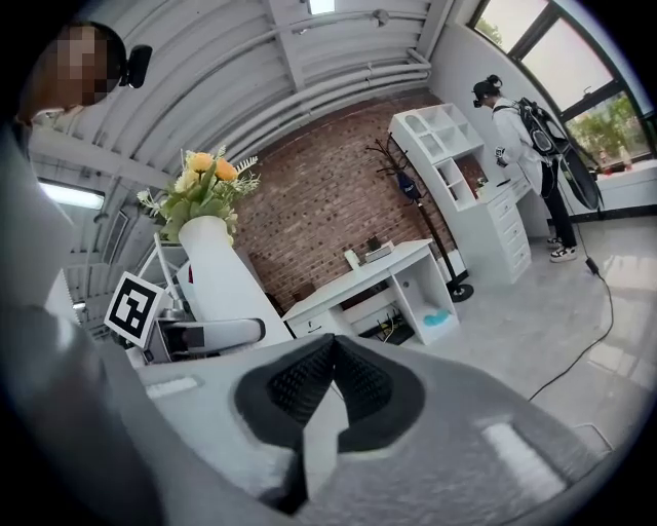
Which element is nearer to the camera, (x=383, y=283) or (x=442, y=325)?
(x=442, y=325)

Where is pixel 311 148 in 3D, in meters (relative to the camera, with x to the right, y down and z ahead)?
(-0.213, -1.323, 1.599)

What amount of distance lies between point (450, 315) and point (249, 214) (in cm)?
226.3

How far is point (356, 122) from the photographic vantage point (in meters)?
1.538

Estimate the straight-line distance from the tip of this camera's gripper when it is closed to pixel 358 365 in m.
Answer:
0.038

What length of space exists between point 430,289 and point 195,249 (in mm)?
1552

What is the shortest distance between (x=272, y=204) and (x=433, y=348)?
206.7cm

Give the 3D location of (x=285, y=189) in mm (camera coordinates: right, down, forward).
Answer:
(-497, -807, 1646)

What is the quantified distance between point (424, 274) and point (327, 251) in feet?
3.173

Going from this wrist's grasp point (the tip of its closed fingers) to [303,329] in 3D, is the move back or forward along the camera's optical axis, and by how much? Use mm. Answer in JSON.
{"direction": "forward", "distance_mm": 1003}

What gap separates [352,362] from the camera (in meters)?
0.082

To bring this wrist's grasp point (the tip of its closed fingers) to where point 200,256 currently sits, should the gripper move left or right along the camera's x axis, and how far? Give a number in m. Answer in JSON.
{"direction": "left", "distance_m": 0.160}

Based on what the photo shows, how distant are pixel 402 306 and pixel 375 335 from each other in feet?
1.774

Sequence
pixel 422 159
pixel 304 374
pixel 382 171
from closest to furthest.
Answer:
pixel 304 374 → pixel 422 159 → pixel 382 171

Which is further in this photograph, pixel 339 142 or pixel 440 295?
pixel 339 142

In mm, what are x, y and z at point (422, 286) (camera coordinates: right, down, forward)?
(920, 255, 1400)

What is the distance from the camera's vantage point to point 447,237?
59.86 inches

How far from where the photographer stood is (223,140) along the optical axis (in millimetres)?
1343

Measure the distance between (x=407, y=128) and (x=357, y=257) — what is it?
1.444 metres

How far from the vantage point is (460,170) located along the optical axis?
1379mm

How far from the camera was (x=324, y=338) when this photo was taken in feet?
0.317

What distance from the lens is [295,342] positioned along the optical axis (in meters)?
0.089

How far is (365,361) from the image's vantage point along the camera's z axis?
0.072 meters

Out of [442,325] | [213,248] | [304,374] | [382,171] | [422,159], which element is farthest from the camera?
[382,171]

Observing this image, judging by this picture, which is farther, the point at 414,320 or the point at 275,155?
the point at 275,155

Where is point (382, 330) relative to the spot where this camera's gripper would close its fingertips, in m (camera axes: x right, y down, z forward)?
(0.569, 0.691, 1.422)

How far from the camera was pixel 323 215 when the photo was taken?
1.626 meters
